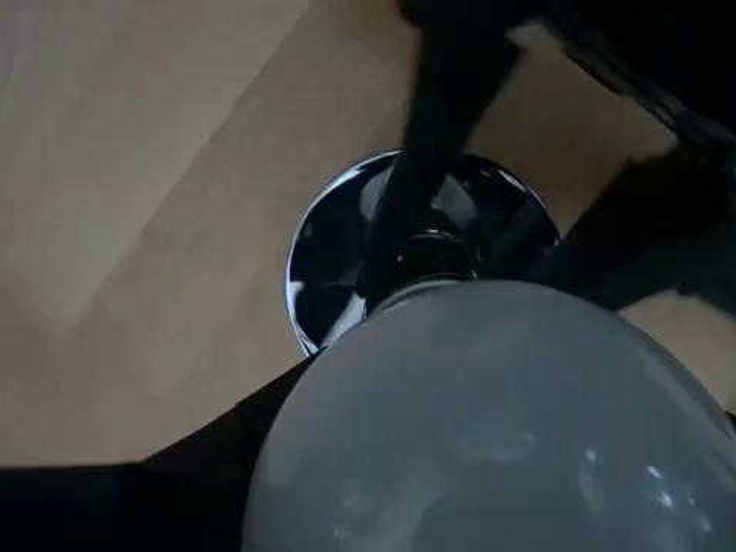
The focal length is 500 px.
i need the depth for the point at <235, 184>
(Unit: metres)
0.180 metres
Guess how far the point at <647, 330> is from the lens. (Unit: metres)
0.184 metres
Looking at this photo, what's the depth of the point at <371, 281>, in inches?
7.2 inches
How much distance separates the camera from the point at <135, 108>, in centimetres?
17.6 centimetres
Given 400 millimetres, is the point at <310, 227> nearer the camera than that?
yes
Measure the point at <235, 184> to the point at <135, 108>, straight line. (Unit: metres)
0.041 metres
